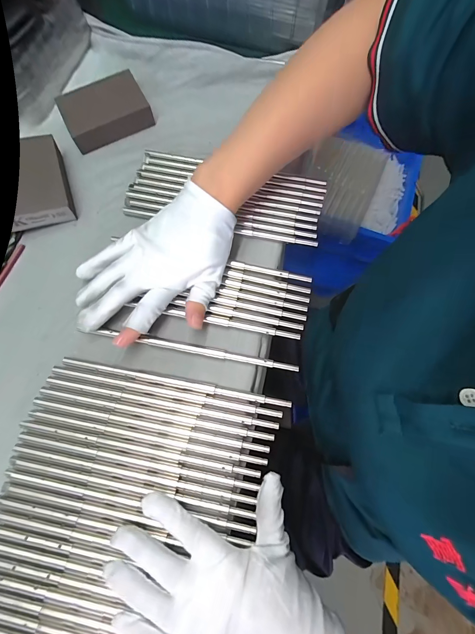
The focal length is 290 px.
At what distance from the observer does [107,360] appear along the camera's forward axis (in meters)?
0.276

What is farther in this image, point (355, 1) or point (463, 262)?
point (355, 1)

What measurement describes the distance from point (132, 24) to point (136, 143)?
0.218 meters

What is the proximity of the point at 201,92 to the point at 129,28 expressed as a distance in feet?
0.593

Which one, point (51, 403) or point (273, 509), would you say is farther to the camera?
point (51, 403)

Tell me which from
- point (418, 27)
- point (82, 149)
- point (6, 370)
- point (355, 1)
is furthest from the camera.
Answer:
point (82, 149)

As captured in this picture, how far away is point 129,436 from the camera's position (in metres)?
0.251

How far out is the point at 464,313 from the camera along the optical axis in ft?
0.540

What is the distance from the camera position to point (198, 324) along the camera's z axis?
26.2cm

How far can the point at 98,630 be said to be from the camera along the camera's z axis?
21.2cm

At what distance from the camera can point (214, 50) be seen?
0.361 metres

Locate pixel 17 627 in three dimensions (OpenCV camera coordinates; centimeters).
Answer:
(-16.1, 22.7, 21.2)

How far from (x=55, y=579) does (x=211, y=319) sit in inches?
9.32

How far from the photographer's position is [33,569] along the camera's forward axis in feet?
0.731

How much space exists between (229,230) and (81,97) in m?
0.255

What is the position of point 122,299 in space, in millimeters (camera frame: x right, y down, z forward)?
(-107, -17, 270)

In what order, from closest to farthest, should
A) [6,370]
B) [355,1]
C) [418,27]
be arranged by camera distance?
[418,27]
[355,1]
[6,370]

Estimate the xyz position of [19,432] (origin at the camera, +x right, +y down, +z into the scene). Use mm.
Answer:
(-192, 102, 254)

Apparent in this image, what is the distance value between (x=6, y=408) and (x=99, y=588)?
166 mm

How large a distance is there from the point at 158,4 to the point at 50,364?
1.552 ft

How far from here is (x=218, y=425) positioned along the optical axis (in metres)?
0.253

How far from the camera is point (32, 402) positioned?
262mm

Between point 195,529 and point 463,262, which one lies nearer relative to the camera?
point 463,262
